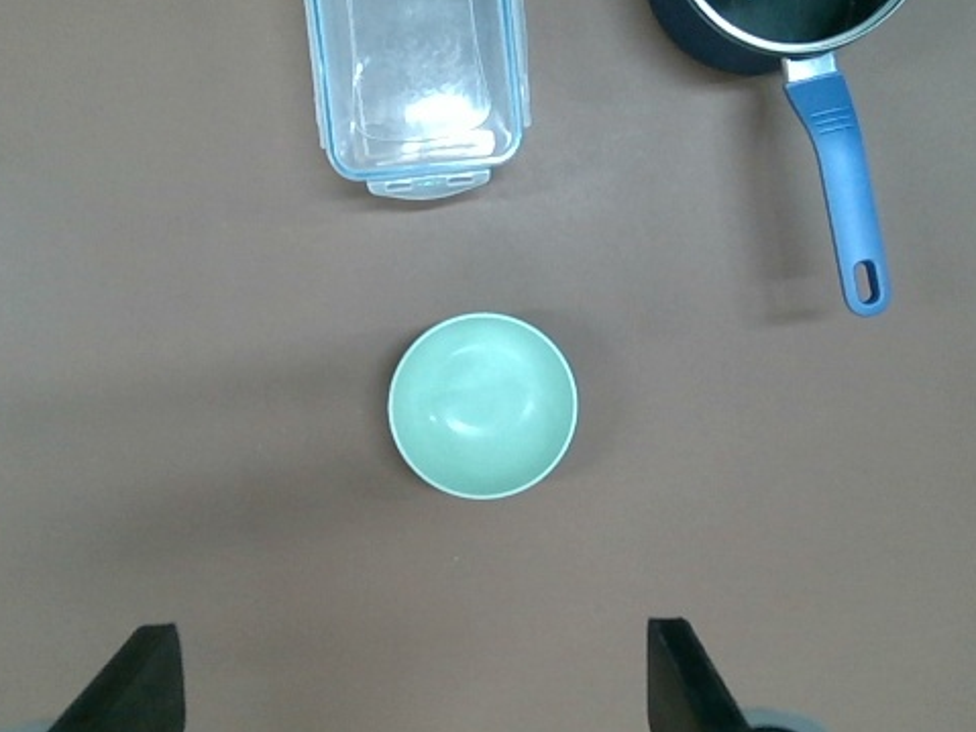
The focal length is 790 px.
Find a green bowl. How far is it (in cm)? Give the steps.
Position in the image: (483, 386)
Edge pixels: (390, 406), (577, 406)
Apparent span = 577 - 390 = 187 px
Physical span ≈ 13.7 cm
Depth = focal length * physical span / apparent span = 790 * 13.7 / 187 = 57.9 cm
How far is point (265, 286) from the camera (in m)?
0.60
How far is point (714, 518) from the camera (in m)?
0.62
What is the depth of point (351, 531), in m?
0.62
